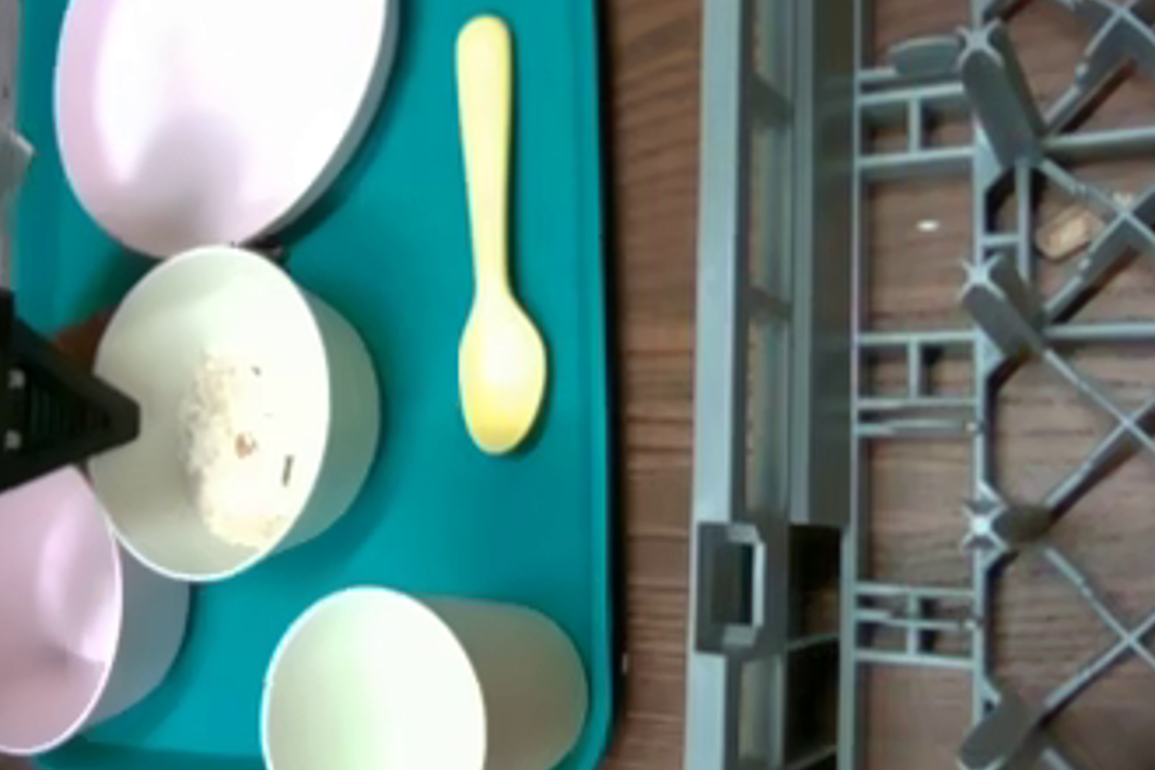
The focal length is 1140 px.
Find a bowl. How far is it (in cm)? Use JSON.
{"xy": [239, 365], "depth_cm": 43.9}
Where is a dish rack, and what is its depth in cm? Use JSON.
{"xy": [1149, 183], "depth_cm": 30.2}
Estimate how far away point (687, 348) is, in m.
0.37
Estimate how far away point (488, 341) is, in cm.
39.2
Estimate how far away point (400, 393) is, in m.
0.42
